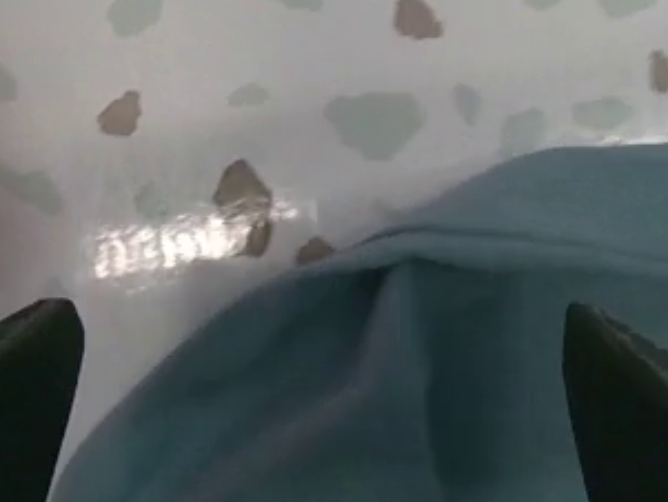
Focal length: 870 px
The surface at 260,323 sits 18 cm from the camera.
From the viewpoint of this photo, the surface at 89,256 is 19 cm away.
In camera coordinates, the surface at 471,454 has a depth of 18 cm.
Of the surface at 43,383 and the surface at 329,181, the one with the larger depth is the surface at 329,181.
